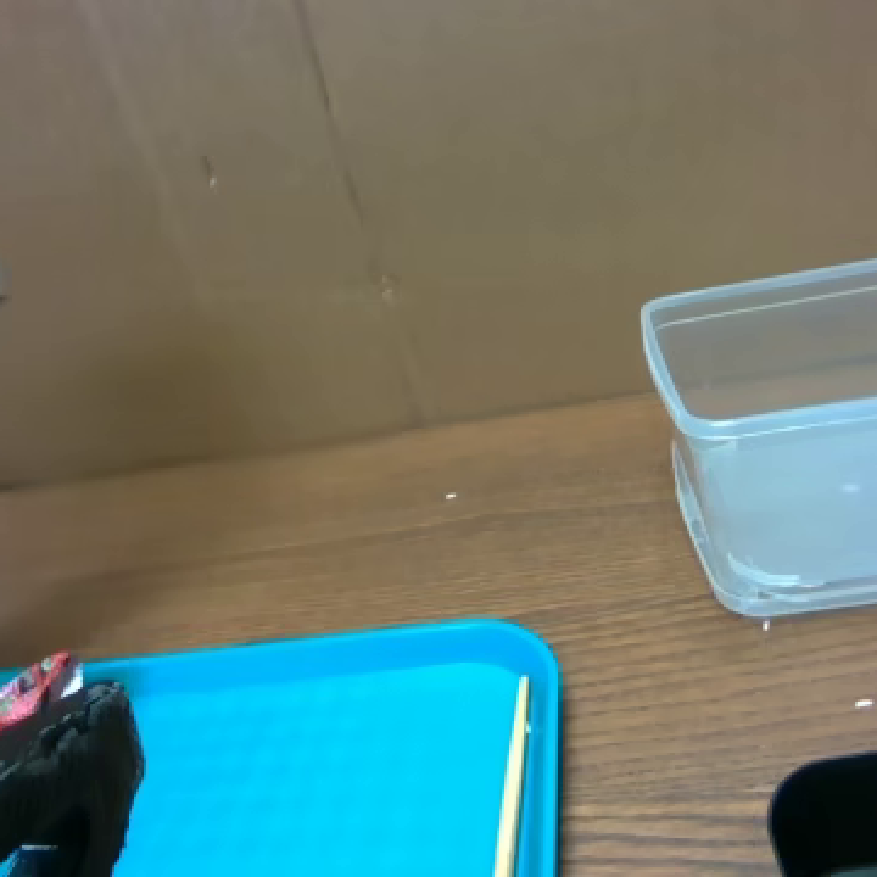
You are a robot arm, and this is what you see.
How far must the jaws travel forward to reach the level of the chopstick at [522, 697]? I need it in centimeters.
~19.8 cm
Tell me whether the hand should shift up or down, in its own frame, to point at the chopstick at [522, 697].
down
